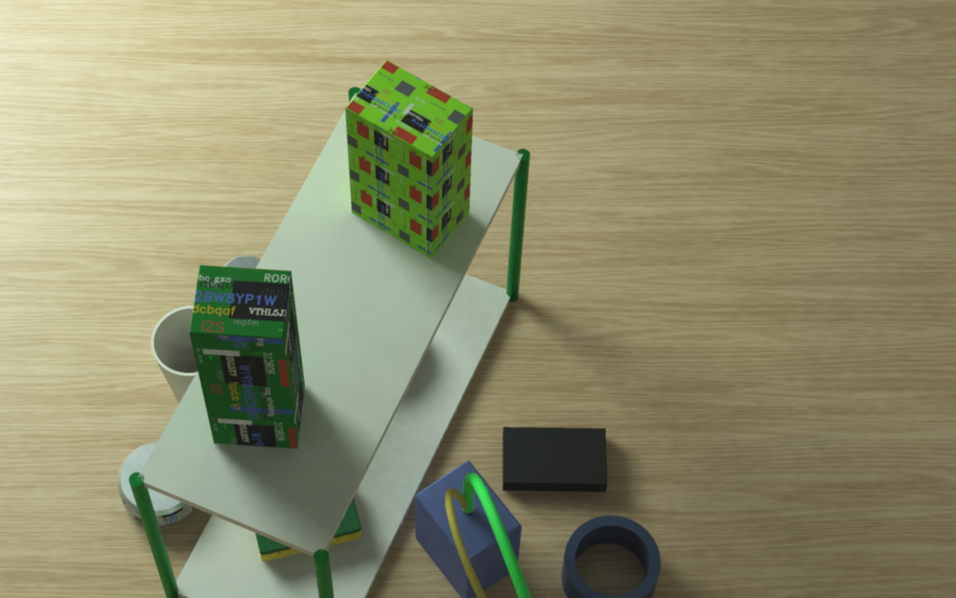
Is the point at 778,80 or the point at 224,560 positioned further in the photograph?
the point at 778,80

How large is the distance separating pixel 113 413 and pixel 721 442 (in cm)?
65.4

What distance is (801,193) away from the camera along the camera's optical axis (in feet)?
7.41

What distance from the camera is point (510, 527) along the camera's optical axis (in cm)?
192.0

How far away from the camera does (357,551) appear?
201.6cm

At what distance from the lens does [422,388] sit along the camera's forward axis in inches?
83.09

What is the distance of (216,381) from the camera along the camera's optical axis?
1.66m

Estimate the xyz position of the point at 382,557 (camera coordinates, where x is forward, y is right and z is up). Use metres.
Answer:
(2.014, -0.099, -0.266)

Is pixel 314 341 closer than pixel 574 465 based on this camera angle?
Yes

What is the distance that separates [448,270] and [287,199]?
42.7 cm

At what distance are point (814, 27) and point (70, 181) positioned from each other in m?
0.91

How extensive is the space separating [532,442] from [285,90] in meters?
0.55

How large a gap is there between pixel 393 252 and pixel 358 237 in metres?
0.04

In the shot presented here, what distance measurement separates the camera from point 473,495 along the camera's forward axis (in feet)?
6.35

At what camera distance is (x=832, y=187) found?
7.422 ft

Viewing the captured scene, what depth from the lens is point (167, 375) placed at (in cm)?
201.8

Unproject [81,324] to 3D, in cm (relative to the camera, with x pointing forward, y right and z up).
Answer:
(215.1, -43.7, -2.8)

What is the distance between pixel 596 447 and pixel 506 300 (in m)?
0.21

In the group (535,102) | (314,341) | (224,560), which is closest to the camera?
(314,341)

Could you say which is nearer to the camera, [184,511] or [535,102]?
[184,511]

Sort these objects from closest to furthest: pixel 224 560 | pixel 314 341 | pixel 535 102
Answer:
pixel 314 341, pixel 224 560, pixel 535 102

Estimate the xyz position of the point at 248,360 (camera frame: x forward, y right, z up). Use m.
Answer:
(1.623, -0.191, -0.051)

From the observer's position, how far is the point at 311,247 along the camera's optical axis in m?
1.87
